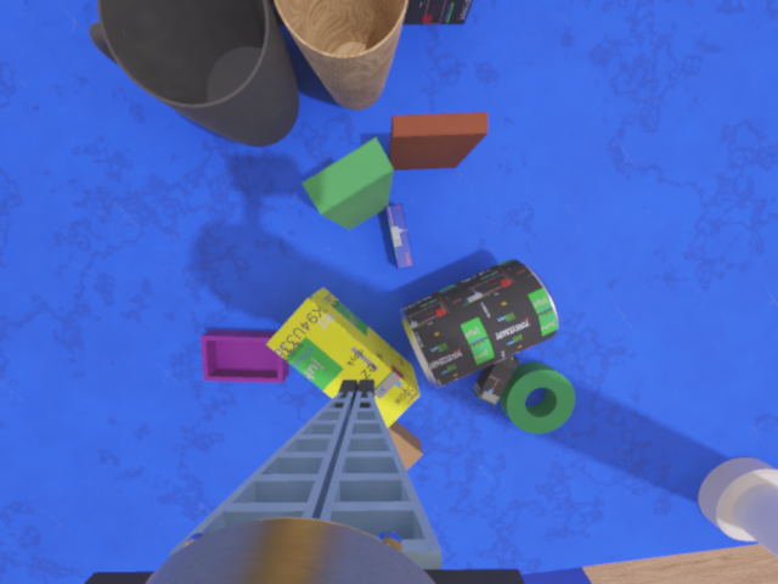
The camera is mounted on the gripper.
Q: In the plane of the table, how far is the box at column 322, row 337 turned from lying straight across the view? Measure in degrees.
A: 43
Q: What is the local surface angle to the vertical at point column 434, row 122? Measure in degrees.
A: 90
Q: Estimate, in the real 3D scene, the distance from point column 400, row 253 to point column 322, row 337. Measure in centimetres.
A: 9.5
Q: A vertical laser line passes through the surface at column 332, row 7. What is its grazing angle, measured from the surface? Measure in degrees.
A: 9
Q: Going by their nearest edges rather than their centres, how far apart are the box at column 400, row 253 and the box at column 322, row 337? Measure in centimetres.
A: 6.2
